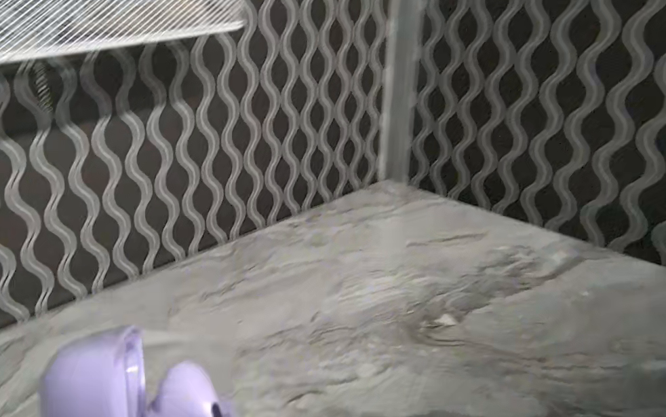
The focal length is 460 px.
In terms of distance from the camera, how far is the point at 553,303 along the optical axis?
2.054 feet

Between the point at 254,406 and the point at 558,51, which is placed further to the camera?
the point at 558,51

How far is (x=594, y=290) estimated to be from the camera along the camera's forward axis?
656 mm

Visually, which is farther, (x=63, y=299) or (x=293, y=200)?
(x=293, y=200)

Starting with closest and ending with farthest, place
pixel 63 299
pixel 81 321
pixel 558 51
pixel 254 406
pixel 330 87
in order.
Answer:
1. pixel 254 406
2. pixel 81 321
3. pixel 63 299
4. pixel 558 51
5. pixel 330 87

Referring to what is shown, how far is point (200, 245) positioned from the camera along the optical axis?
28.26 inches

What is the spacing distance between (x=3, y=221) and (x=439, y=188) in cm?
77.5

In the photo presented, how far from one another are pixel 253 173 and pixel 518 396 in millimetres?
465

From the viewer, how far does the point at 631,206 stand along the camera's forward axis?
0.769 meters

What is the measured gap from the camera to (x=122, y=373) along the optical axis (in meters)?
0.074

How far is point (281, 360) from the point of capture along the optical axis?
488 mm

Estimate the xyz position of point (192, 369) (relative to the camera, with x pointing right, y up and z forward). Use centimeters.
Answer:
(-3.0, -3.3, 9.4)

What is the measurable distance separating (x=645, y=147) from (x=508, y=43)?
228 millimetres

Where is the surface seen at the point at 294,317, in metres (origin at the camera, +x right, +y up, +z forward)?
(-0.051, -0.122, 0.556)

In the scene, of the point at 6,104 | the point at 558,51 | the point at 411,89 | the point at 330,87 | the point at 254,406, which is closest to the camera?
the point at 254,406

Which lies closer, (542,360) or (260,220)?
(542,360)

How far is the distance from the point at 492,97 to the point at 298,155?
1.056ft

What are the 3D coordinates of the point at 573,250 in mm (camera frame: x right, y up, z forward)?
(307, -55, 742)

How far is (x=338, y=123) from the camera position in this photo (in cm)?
88.4

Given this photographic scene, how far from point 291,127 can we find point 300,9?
175 mm

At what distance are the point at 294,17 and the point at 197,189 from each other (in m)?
0.302

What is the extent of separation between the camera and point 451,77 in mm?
900

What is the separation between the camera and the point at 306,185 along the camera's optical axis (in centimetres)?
86.6
